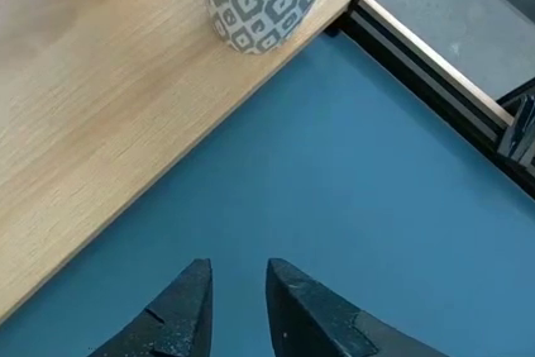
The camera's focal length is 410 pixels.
I need to move sideways to line up with the grey patterned mug, and the move is 0.017 meters to the right.
Only counting the approach direction, the grey patterned mug is forward of the fingertip plane by 0.176 meters.
For the fingers to point right at the grey patterned mug, the wrist-cam view says move up.
